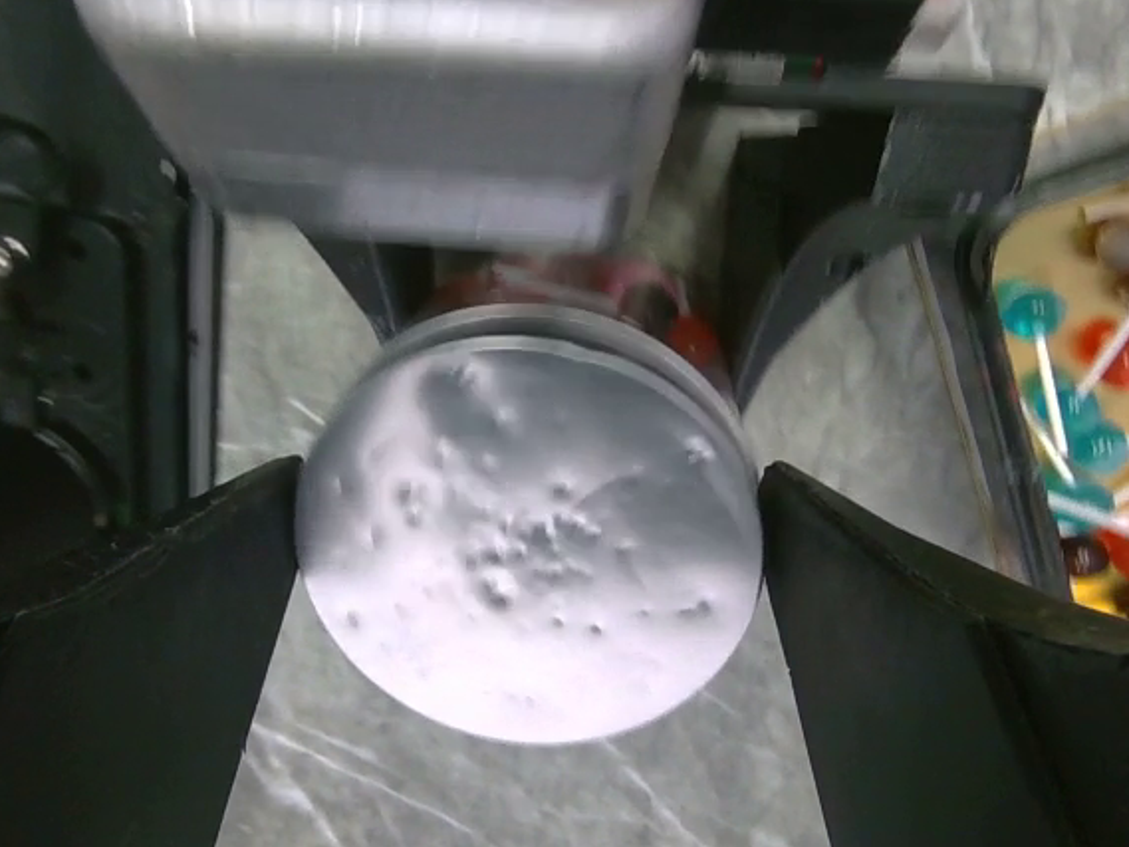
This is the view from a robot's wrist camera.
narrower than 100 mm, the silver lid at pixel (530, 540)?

Yes.

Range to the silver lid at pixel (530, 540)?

Approx. 5.3 in.

